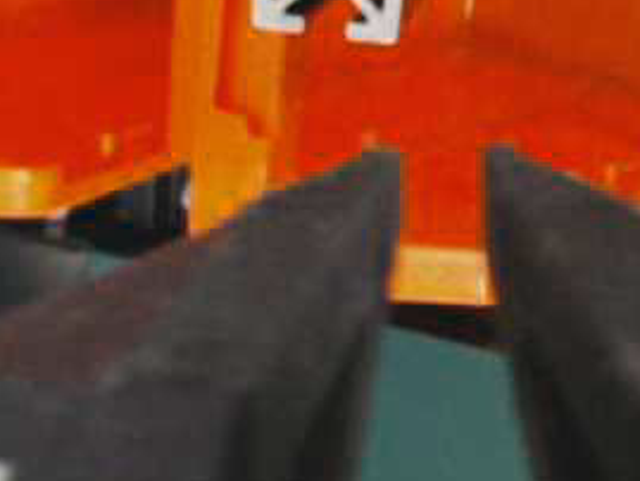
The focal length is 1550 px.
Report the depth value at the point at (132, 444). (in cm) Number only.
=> 8.2
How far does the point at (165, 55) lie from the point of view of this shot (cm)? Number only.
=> 39.0
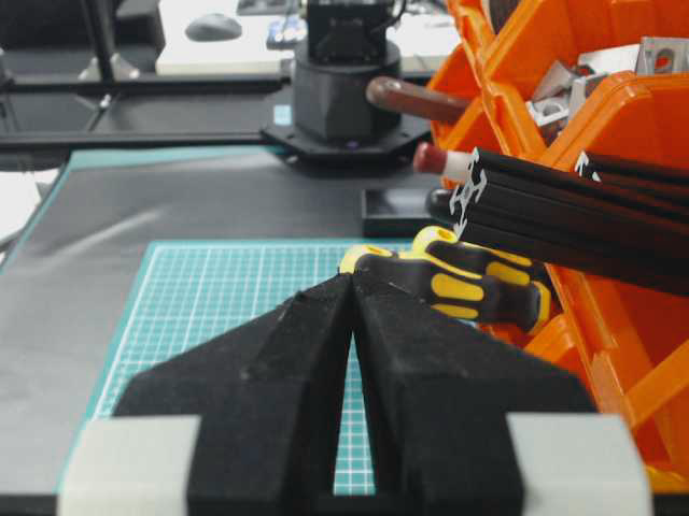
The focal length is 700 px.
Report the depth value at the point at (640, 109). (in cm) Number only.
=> 21.3
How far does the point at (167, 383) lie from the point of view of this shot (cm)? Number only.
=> 8.2
